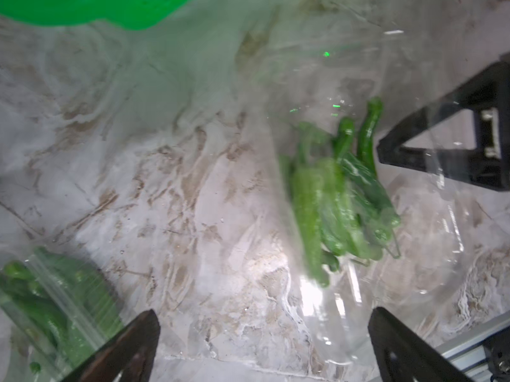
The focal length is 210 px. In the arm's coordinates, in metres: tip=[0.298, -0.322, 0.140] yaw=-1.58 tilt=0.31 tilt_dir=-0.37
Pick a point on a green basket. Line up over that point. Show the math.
Green basket: pixel (131, 13)
Where the gripper would land: (251, 226)
Gap right in the image ≈ -0.092 m
Gap up in the image ≈ 0.170 m
Image right, in the arm's axes = (cos(yaw), sin(yaw)) = (cos(-1.58), sin(-1.58)) = (-0.009, -1.000)
Image up, in the arm's axes = (-sin(yaw), cos(yaw)) = (1.000, -0.009)
Move = gap right * image right + gap up * image up = -0.092 * (-0.009, -1.000) + 0.170 * (1.000, -0.009) = (0.171, 0.090) m
New position = tip + move = (0.298, -0.322) + (0.171, 0.090) = (0.469, -0.232) m
Length of the move = sqrt(0.171^2 + 0.090^2) = 0.193 m
Lined up before the move (within 0.02 m)? 0.193 >= 0.02, so no
